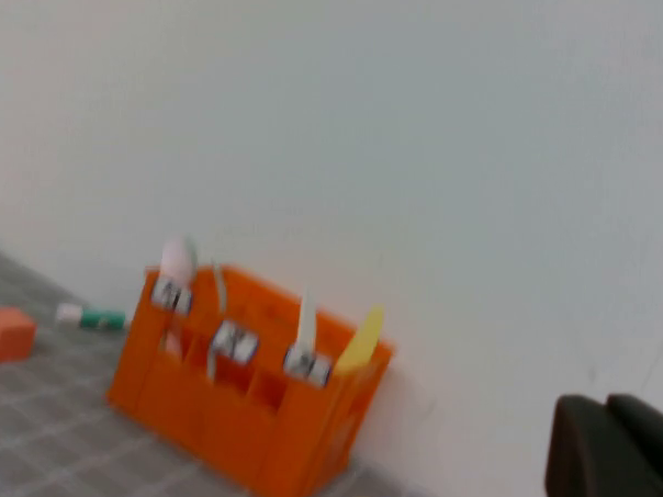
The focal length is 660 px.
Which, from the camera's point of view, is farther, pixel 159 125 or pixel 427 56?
pixel 159 125

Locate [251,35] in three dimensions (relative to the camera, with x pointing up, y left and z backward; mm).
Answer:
(213, 80, -676)

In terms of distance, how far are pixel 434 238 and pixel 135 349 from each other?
27.7 centimetres

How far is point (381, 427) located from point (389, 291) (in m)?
0.131

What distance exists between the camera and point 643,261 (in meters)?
0.534

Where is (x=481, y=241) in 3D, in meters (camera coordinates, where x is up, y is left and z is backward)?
(0.006, -0.132, -0.587)

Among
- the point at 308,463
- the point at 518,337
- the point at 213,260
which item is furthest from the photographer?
the point at 213,260

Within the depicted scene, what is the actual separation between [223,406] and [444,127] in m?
0.306

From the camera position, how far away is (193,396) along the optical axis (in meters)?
0.539

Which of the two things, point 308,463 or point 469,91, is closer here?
point 308,463

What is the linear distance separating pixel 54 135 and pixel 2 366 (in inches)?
13.85

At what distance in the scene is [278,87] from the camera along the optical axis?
26.21 inches

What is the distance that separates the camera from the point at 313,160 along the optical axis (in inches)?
25.72

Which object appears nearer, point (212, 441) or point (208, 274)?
point (212, 441)

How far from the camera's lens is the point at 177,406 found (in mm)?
543

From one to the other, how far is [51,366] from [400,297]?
0.309 m

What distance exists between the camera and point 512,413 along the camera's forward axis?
58.5cm

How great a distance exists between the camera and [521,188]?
57.0cm

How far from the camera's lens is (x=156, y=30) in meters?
0.725

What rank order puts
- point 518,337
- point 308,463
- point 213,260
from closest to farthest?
point 308,463 → point 518,337 → point 213,260

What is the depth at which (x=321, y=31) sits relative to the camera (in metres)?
0.644

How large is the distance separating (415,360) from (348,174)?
18.7cm

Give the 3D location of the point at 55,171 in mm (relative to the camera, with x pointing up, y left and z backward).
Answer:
(91, 326, -798)
